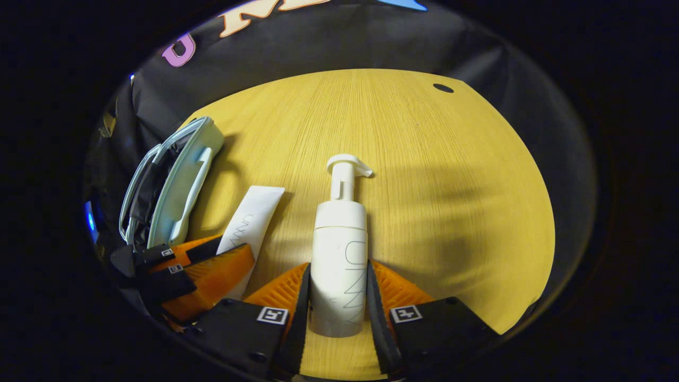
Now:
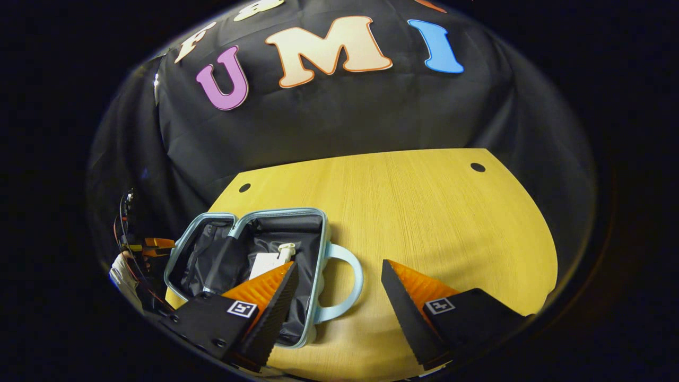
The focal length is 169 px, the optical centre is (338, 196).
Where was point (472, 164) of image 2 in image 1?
[436, 84]
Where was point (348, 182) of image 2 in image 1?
[273, 100]
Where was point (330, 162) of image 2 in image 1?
[269, 87]
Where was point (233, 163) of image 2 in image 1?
[189, 104]
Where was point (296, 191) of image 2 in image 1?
[226, 116]
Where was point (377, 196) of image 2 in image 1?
[293, 107]
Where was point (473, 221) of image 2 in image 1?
[417, 136]
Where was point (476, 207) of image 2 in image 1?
[427, 123]
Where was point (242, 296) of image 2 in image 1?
on the gripper
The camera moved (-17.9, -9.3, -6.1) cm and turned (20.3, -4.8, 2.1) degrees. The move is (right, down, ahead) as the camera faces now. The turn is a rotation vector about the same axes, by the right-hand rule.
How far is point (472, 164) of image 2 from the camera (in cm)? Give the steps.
Match in image 1: (436, 84)
Lens distortion: too large to triangulate
Depth by eye ≈ 43.8 cm
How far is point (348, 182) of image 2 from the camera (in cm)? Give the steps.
Match in image 1: (273, 100)
Lens distortion: too large to triangulate
Depth by eye ≈ 50.8 cm
